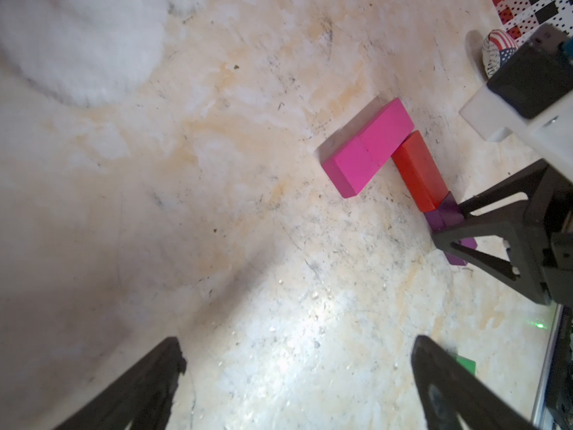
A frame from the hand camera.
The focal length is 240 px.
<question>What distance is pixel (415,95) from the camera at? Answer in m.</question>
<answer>That's 0.225 metres.</answer>
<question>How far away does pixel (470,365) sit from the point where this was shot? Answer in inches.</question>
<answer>Somewhere near 7.8 inches.</answer>
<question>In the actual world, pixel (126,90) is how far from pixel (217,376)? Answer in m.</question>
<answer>Around 0.138 metres, point to point.</answer>
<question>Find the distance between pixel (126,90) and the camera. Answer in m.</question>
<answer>I'd estimate 0.111 metres.</answer>
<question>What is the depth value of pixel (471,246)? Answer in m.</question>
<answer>It's about 0.216 metres away.</answer>
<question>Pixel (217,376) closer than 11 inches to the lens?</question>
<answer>Yes.</answer>
